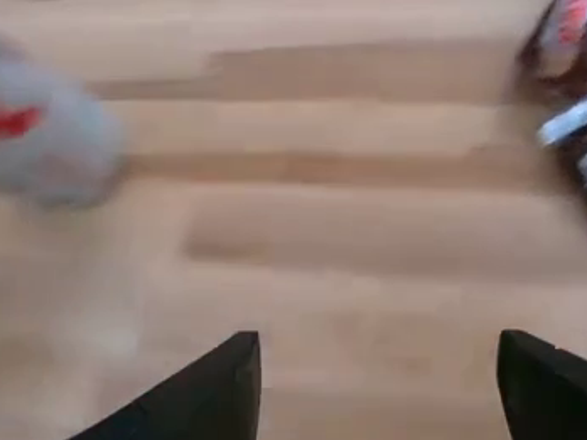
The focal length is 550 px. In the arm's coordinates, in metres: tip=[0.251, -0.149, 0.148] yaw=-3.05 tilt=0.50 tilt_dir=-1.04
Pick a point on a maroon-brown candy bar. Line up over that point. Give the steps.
Maroon-brown candy bar: at (574, 42)
Where the gripper would land: (434, 326)
Offset right in the picture ≈ 0.064 m
Offset up in the picture ≈ 0.126 m
Picture right, in the arm's axes = (cos(yaw), sin(yaw)) = (cos(-3.05), sin(-3.05)) = (-0.996, -0.091)
Picture up, in the arm's axes = (-sin(yaw), cos(yaw)) = (0.091, -0.996)
Move = offset right · picture right + offset up · picture up = 0.064 · (-0.996, -0.091) + 0.126 · (0.091, -0.996) = (-0.052, -0.131) m
Goal = tip + move = (0.251, -0.149) + (-0.052, -0.131) = (0.199, -0.280) m
Distance to move = √((-0.052)² + (-0.131)²) = 0.141 m
Lined up to begin with (within 0.02 m)? 0.141 ≥ 0.02, so no
